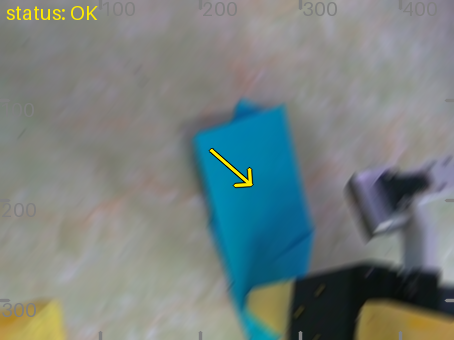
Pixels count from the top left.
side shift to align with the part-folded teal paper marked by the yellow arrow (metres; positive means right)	0.026
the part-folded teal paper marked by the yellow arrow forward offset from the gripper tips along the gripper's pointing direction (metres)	0.166
